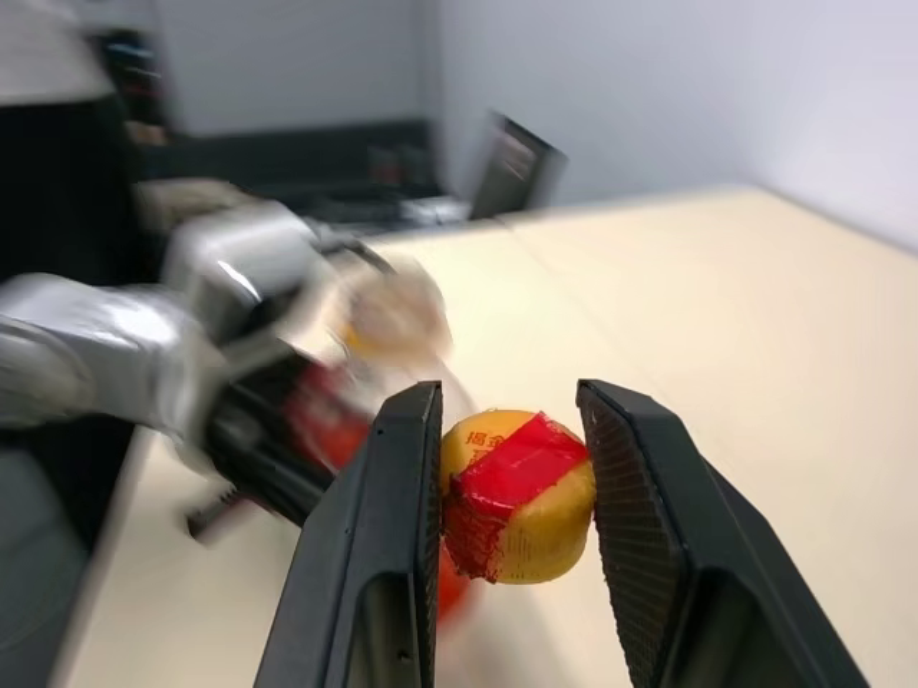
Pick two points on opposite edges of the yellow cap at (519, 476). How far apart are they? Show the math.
Real size: about 2.8 cm
Endpoints: (519, 410), (519, 584)
Apparent size = 584 - 410 = 174 px
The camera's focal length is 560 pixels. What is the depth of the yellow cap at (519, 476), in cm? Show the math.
Depth = focal length * real size / apparent size = 560 * 2.8 / 174 = 9.0 cm
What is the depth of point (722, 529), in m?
0.063
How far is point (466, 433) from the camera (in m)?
0.095
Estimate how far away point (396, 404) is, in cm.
8.4
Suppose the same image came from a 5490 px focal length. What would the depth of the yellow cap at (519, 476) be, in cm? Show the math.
Depth = focal length * real size / apparent size = 5490 * 2.8 / 174 = 88.3 cm
